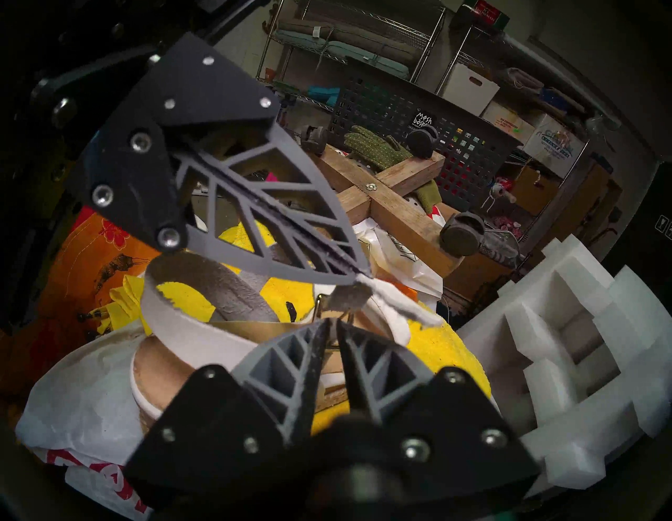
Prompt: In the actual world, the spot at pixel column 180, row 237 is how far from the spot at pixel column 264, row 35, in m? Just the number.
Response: 2.944

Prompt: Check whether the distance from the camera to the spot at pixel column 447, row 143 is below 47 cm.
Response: no

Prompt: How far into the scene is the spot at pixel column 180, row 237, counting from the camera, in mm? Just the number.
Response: 77

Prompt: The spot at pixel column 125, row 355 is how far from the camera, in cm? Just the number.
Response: 15.5

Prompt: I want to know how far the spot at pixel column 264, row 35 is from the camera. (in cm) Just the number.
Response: 210.2

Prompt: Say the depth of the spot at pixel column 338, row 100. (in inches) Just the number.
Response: 25.7

